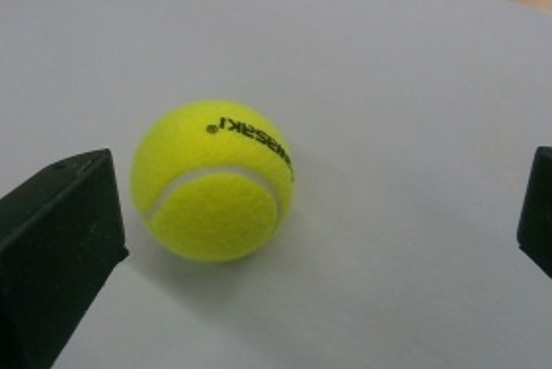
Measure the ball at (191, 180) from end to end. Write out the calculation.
Actual size ≈ 6.2 cm
Endpoints: (131, 180), (293, 180)
Size in the image = 293 - 131 = 162 px
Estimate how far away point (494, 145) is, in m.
0.241
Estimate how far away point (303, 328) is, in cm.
17.7
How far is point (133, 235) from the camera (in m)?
0.198
